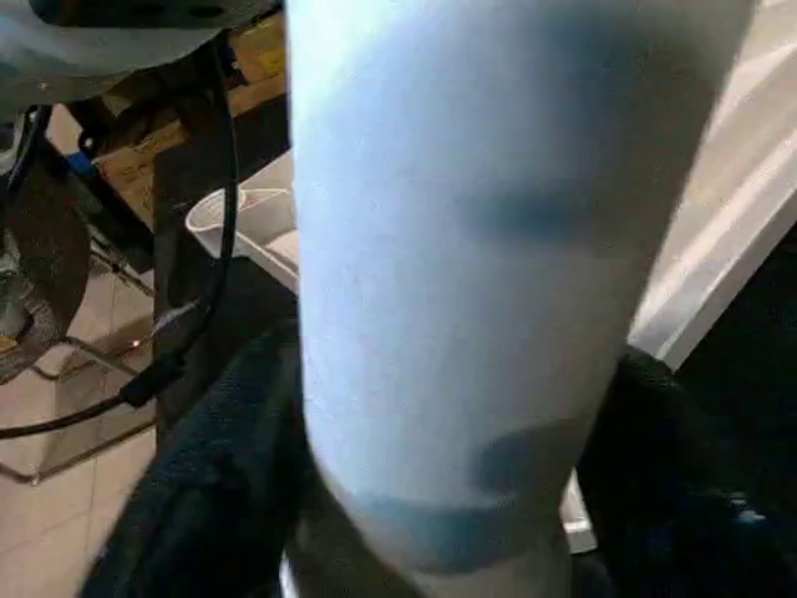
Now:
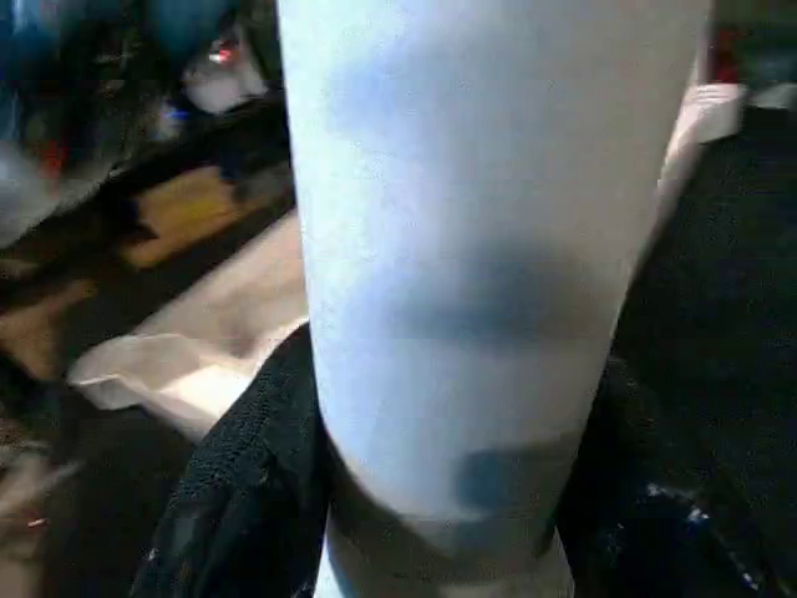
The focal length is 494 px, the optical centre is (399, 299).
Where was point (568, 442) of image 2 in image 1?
on the gripper
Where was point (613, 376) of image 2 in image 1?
on the gripper
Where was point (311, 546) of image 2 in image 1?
on the gripper
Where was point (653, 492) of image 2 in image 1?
on the gripper
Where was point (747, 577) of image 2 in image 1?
on the gripper
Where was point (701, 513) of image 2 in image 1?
on the gripper
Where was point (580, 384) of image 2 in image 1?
on the gripper
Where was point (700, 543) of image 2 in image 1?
on the gripper
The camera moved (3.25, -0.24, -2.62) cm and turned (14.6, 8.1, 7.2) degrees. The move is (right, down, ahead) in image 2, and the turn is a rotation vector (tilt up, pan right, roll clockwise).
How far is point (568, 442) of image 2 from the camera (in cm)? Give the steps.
In image 1: it moves with the camera, so can't triangulate
Depth ≈ 7.2 cm
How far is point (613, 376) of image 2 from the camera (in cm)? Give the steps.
In image 1: it moves with the camera, so can't triangulate
Depth ≈ 8.1 cm
